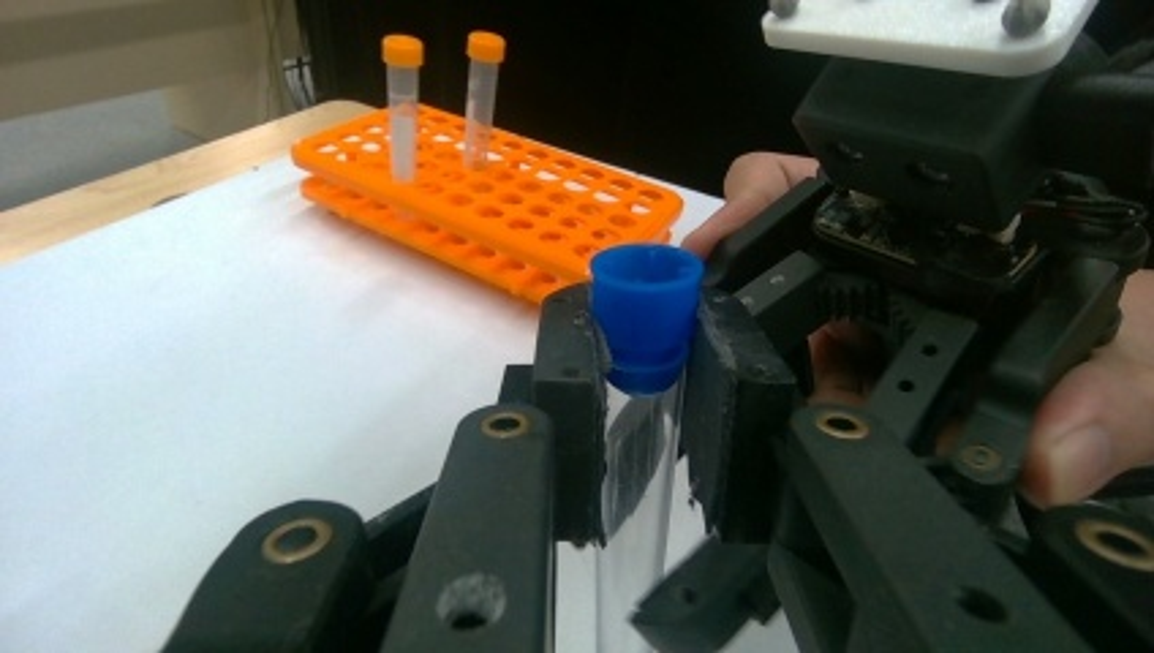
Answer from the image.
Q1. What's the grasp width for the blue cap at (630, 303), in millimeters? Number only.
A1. 16

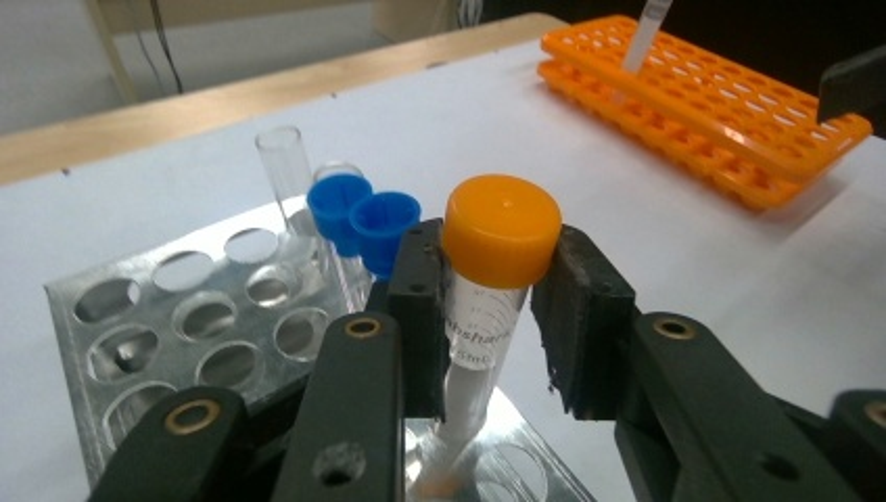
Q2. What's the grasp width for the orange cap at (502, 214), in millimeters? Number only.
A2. 22

